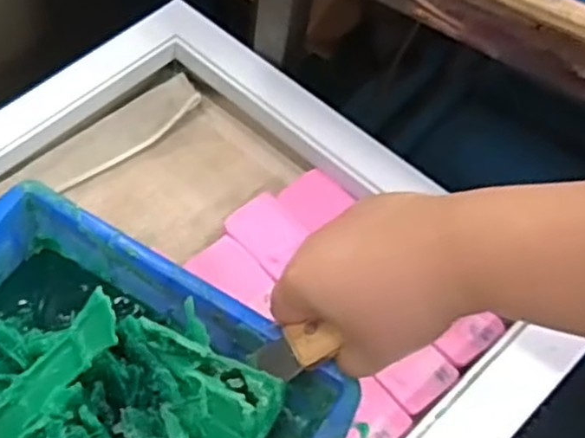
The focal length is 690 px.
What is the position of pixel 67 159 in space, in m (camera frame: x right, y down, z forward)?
(-0.184, -0.049, 0.535)

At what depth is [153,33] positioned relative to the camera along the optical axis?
574 millimetres

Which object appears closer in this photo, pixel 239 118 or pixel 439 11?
pixel 439 11

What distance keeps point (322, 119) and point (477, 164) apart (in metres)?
0.787

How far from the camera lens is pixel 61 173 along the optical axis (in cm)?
52.9

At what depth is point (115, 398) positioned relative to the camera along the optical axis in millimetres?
378

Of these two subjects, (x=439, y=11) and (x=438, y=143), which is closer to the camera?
(x=439, y=11)

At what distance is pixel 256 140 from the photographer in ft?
1.881

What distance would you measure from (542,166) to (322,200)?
31.01 inches

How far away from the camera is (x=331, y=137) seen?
53.7cm

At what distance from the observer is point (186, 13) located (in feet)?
1.915

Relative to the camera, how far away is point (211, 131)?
1.887 feet

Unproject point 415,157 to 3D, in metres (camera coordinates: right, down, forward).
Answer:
(0.202, -0.110, 1.294)

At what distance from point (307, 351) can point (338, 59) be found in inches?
34.89

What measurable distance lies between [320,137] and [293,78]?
6.1 centimetres

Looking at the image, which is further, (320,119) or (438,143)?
(438,143)

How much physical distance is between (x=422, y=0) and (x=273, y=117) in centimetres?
14.6

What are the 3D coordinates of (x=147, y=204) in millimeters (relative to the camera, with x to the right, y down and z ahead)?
(-114, -11, 527)

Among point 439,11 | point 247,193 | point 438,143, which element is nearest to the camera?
point 439,11

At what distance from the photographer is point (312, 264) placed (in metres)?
0.340

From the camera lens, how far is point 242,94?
557mm

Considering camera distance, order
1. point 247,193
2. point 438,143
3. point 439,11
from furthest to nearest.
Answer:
point 438,143
point 247,193
point 439,11

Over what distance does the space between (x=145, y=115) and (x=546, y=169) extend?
826 mm
